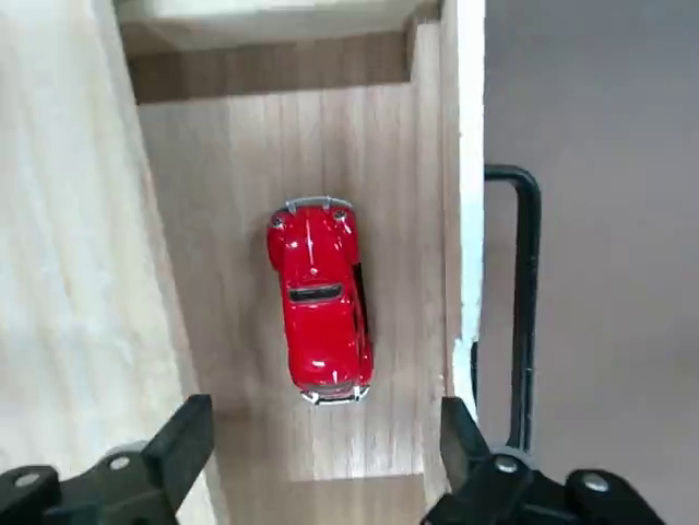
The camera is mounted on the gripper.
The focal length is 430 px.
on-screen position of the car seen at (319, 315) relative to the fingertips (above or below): above
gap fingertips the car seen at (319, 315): 58 millimetres
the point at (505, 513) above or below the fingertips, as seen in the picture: below
